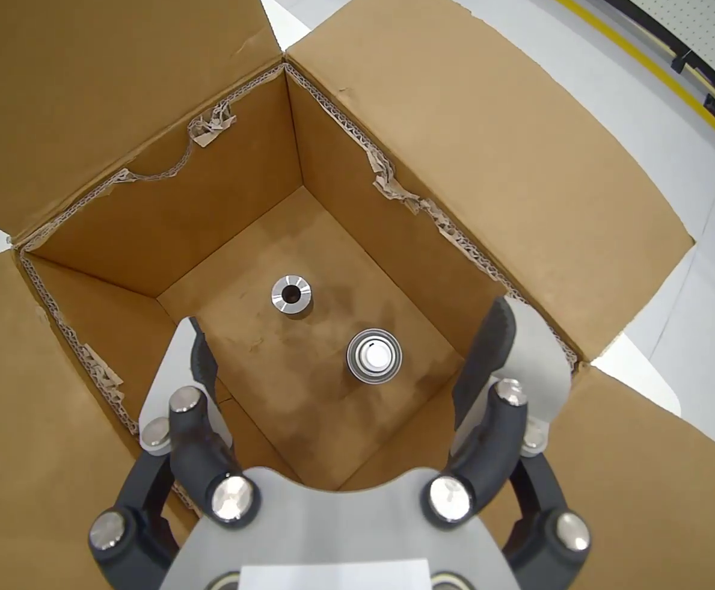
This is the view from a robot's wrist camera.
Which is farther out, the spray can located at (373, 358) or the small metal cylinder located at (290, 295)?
The small metal cylinder, by depth.
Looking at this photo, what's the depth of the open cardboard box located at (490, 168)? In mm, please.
I'd say 191 mm.
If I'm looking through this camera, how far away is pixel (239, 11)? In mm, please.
172 mm from the camera.
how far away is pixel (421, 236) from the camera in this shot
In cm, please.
That's 22.5 cm.
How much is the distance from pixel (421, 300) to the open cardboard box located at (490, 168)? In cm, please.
Best guess: 15.2 cm.
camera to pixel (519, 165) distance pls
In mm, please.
Somewhere near 190 mm.
